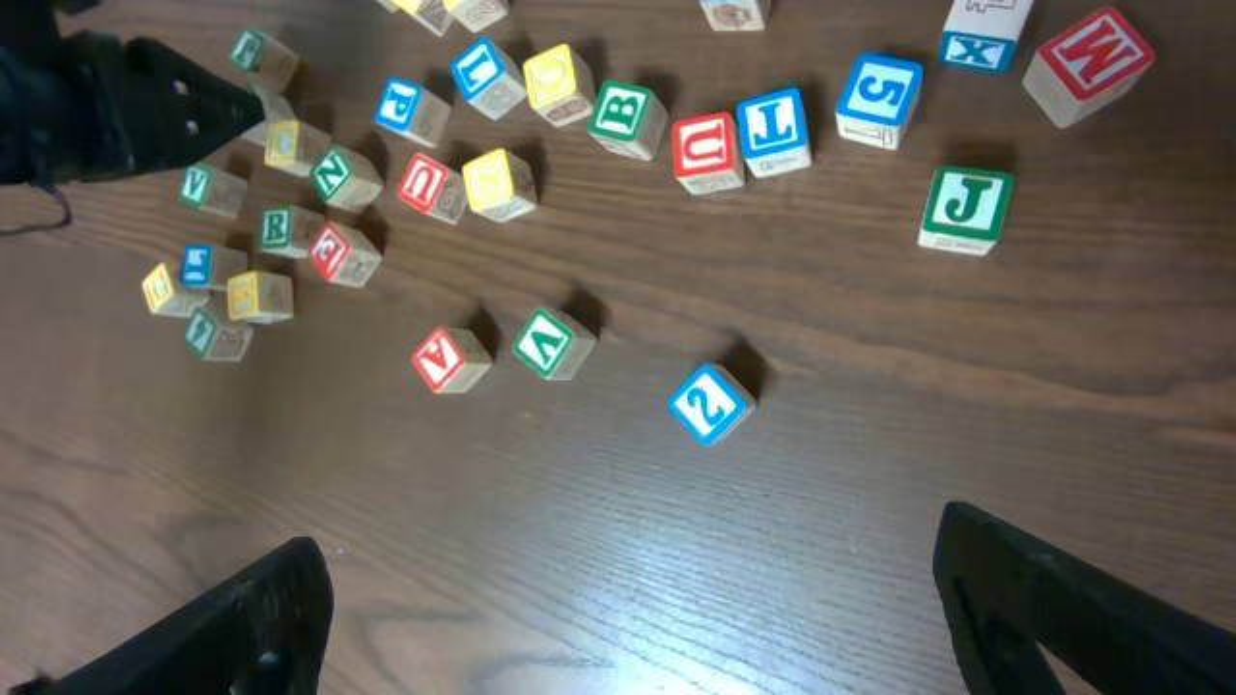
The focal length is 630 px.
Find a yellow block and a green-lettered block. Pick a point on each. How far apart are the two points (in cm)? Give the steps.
Yellow block: pixel (551, 66), depth ≈ 35.1 cm
Green-lettered block: pixel (972, 192), depth ≈ 26.5 cm
Difference in the image plane ≈ 20.9 cm
Depth difference = 35.1 - 26.5 = 8.6 cm
Distance = √(difference in the image plane² + depth difference²) = √(20.9² + 8.6²) = 22.6 cm
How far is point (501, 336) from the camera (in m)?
0.388
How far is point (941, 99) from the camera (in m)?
0.300
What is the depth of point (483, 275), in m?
0.396
